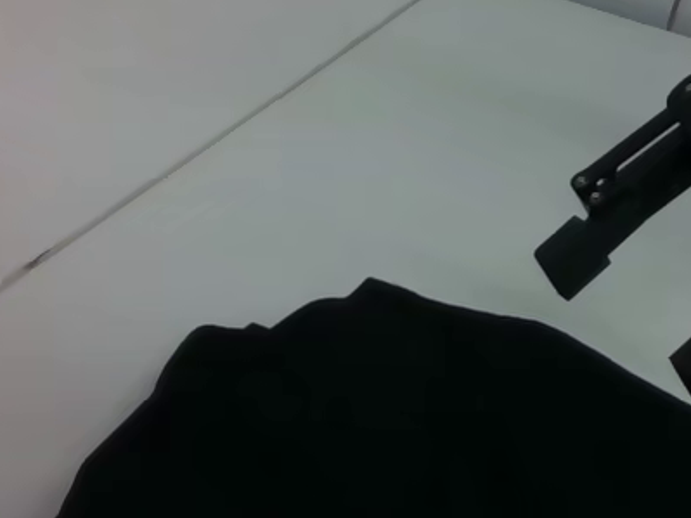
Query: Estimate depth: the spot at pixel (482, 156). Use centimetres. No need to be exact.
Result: The depth is 57 cm.
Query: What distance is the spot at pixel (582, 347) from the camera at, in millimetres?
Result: Maybe 429 mm.
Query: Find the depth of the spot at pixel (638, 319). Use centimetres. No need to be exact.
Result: That's 48 cm.
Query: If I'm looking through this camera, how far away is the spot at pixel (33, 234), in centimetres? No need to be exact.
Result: 46 cm.
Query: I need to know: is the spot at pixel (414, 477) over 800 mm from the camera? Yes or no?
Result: No
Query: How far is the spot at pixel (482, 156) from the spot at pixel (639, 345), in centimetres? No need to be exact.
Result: That's roughly 16 cm.
